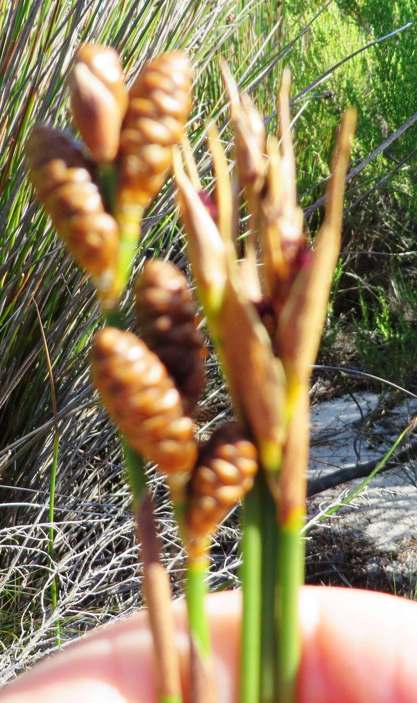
the flowering spike at <74, 202> size along longest axis: 1.6 centimetres
the flowering spike at <74, 202> camera distance: 7.2 centimetres
